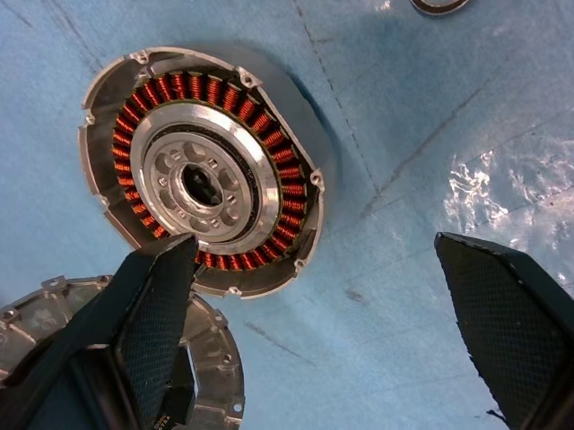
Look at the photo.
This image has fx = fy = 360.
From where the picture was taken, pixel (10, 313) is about 5 in away.
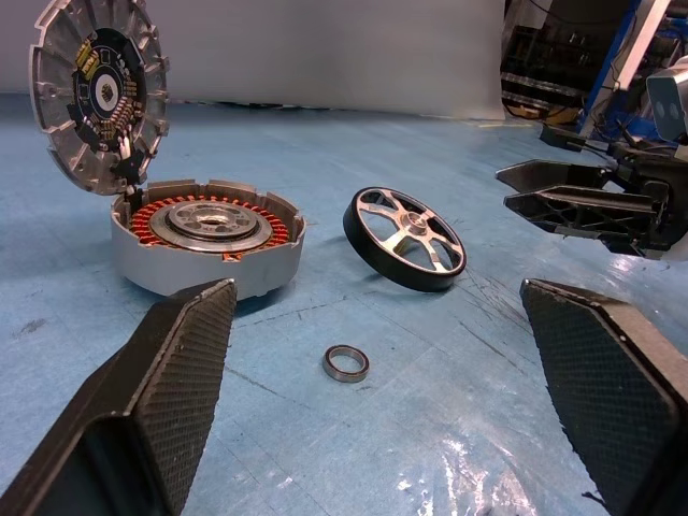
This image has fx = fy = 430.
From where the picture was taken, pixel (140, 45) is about 8 in away.
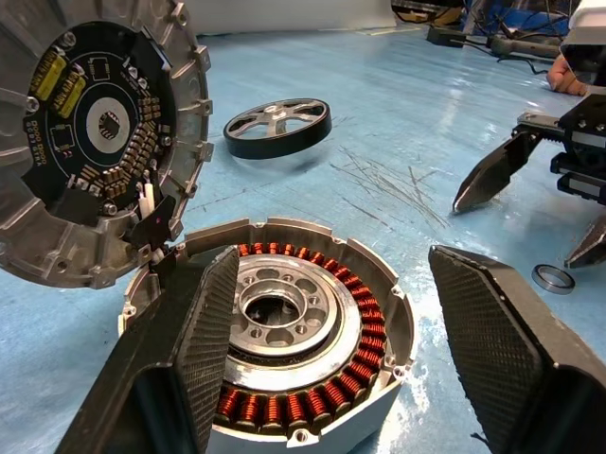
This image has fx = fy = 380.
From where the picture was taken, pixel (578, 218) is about 10 in away.
